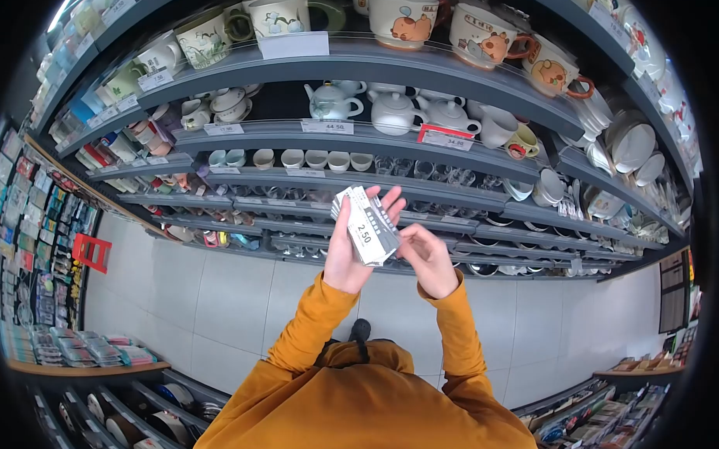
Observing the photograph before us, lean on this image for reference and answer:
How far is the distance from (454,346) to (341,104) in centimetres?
47.3

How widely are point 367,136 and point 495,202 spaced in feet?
1.353

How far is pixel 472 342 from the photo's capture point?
1.073ft

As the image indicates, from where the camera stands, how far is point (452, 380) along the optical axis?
360mm

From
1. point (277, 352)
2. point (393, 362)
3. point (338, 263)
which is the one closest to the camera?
point (338, 263)

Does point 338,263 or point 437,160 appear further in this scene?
point 437,160

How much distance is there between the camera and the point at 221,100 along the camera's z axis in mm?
390

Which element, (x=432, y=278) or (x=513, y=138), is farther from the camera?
(x=513, y=138)

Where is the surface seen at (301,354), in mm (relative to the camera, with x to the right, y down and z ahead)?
(-93, 213, 341)

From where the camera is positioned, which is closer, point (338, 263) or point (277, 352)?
point (338, 263)

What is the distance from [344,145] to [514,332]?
180.5 centimetres

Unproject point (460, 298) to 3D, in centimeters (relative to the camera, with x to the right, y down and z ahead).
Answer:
(14.6, 10.4, 30.8)

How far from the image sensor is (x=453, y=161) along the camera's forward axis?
0.561 metres

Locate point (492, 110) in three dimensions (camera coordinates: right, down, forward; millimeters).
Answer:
(269, -231, 386)

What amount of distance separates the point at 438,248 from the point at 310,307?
0.655ft

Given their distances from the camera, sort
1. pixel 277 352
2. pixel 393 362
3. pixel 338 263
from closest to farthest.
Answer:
pixel 338 263 < pixel 277 352 < pixel 393 362

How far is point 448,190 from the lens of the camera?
0.596 m

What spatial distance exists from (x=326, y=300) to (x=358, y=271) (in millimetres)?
60

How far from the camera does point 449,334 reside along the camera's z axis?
1.154 feet

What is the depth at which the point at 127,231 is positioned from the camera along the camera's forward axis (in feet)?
5.440

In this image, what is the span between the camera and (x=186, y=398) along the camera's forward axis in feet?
3.153

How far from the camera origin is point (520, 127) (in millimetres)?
380

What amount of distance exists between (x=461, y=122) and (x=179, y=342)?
7.180ft
